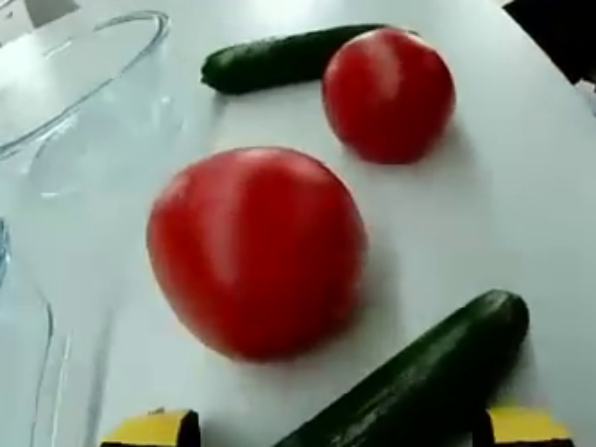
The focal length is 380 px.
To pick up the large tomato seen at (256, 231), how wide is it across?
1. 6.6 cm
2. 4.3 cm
1
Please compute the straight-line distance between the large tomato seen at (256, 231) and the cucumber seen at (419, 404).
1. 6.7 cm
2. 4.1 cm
1
